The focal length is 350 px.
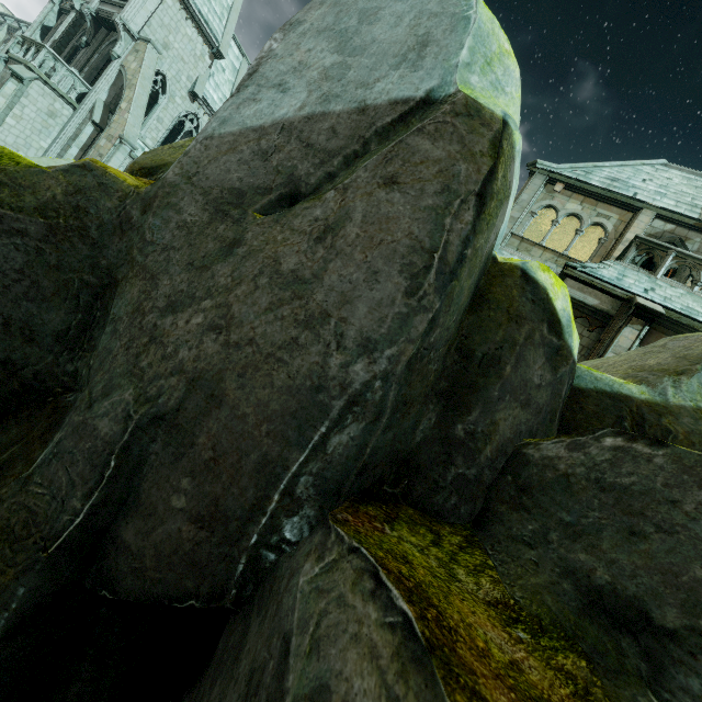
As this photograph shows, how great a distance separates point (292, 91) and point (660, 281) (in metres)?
13.3

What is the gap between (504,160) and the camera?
204cm

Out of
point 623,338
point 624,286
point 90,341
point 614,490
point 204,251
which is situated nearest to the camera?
point 614,490

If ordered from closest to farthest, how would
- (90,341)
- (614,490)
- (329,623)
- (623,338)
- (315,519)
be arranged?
1. (329,623)
2. (614,490)
3. (315,519)
4. (90,341)
5. (623,338)

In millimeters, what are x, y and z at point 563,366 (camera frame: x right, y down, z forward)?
(1376, 103, 2275)

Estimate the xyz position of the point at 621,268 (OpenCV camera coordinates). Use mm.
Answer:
(8750, -2680, 11359)

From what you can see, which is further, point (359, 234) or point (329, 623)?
point (359, 234)

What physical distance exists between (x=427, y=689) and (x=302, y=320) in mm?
1362

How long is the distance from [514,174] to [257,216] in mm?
1780

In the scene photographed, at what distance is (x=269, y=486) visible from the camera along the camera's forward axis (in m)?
1.61

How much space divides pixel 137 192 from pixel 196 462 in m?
1.84

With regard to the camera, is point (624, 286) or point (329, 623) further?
point (624, 286)

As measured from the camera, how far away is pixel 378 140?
2.12 meters

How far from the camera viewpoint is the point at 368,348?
1.63 metres

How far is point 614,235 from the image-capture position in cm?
1413

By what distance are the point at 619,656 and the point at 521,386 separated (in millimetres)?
1307

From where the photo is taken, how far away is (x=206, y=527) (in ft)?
5.41

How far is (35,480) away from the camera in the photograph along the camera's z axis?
1751 mm

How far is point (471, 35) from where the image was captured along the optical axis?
2.14 meters

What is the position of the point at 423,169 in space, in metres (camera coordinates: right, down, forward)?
(0.39, -0.98, 1.90)

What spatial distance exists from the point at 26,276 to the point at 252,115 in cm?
177

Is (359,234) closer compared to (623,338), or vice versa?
(359,234)

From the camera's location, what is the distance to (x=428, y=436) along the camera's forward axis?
202 centimetres
